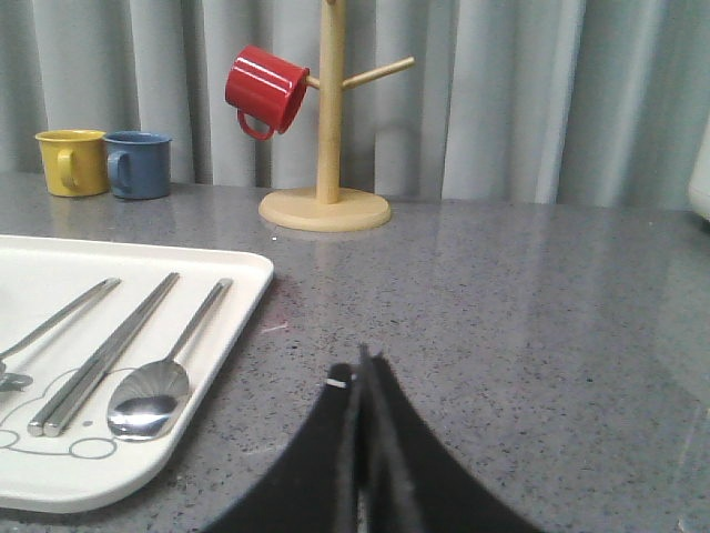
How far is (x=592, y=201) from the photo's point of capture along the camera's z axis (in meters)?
0.705

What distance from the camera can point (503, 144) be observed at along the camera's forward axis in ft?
2.244

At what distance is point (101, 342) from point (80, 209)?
31.5 cm

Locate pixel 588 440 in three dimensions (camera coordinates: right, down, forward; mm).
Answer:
(115, 91, 268)

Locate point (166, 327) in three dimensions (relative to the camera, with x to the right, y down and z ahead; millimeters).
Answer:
(-119, 47, 354)

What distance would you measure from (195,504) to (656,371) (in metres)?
0.270

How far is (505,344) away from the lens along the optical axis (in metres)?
0.352

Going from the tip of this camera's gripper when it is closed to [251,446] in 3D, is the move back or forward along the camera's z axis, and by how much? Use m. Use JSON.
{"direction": "forward", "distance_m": 0.137}

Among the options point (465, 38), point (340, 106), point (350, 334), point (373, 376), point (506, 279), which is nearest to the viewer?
point (373, 376)

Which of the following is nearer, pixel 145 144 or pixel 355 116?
pixel 145 144

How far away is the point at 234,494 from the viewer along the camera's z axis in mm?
227

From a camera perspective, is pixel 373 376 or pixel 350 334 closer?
pixel 373 376

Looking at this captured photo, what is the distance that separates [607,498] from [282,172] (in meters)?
0.559

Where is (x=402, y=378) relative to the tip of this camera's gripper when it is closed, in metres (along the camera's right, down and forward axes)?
(0.026, 0.039, 0.194)

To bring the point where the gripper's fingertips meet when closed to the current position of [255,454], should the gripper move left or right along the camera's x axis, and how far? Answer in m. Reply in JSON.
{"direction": "left", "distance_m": 0.047}

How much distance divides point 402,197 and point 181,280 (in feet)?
1.166

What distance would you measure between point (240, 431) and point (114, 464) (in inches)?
2.18

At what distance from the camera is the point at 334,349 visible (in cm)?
33.8

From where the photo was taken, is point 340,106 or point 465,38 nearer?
point 340,106

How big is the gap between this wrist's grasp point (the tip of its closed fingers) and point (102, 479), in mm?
167

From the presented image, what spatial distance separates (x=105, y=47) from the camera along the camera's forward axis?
2.313ft

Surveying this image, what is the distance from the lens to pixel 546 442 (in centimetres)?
26.5

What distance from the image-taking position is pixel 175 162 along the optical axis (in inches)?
29.01

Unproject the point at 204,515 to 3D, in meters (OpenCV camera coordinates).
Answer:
(-0.058, 0.103, 0.216)

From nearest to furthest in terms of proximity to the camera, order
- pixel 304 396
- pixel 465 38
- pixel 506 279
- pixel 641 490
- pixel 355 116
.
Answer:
pixel 641 490
pixel 304 396
pixel 506 279
pixel 465 38
pixel 355 116

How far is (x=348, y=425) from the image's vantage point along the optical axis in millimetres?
86

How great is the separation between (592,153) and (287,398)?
559mm
